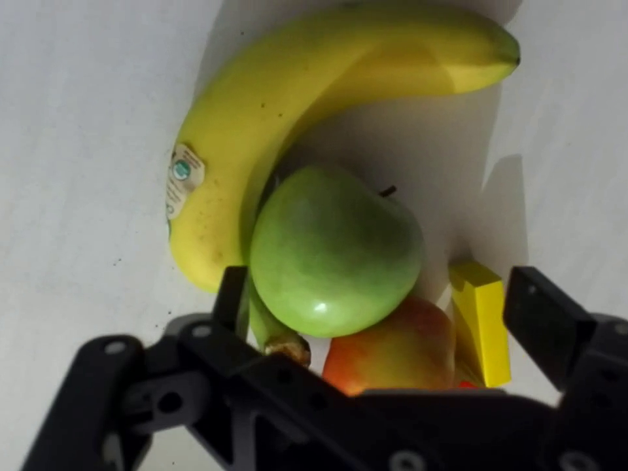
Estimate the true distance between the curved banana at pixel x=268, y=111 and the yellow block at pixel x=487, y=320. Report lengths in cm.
Close to 15.0 cm.

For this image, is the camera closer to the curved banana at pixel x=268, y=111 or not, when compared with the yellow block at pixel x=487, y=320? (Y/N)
Y

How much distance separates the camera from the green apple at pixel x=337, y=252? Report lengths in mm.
I'd say 182 mm.

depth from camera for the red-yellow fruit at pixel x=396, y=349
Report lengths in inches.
Roughly 8.0 in from the viewpoint.

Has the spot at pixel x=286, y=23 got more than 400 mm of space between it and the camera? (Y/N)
N

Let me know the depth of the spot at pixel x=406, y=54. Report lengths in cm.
19.5 cm, roughly.

